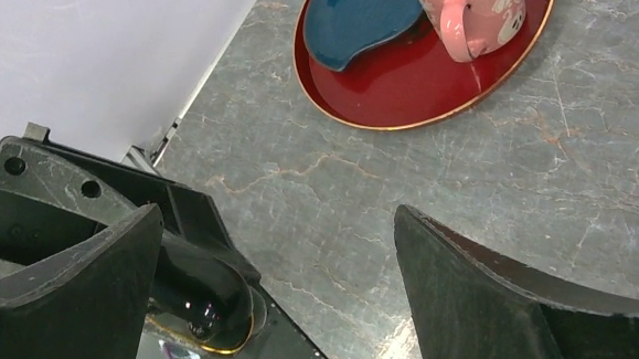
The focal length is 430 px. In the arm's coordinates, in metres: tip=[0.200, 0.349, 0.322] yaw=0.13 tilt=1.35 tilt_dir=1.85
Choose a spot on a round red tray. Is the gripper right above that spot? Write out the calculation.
Round red tray: pixel (507, 72)
Where the gripper would land: (477, 297)
Error right in the picture ~ 0.070 m
Error up in the picture ~ 0.194 m
Picture right, in the arm's axes = (cos(yaw), sin(yaw)) = (cos(0.13), sin(0.13)) = (0.992, 0.130)
Picture up, in the arm's axes = (-sin(yaw), cos(yaw)) = (-0.130, 0.992)
Move = error right * picture right + error up * picture up = 0.070 * (0.992, 0.130) + 0.194 * (-0.130, 0.992) = (0.044, 0.202) m
Goal = tip + move = (0.200, 0.349) + (0.044, 0.202) = (0.244, 0.551) m
Length of the move = sqrt(0.044**2 + 0.202**2) = 0.207 m
Lined up (within 0.02 m)? 0.207 >= 0.02, so no
